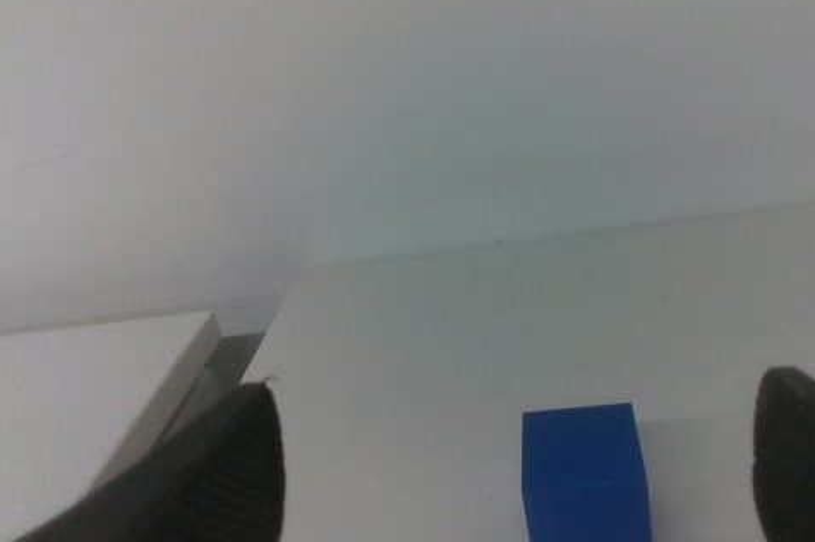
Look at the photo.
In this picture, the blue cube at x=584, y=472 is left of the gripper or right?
Right
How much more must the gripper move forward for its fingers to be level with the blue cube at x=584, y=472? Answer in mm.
158mm
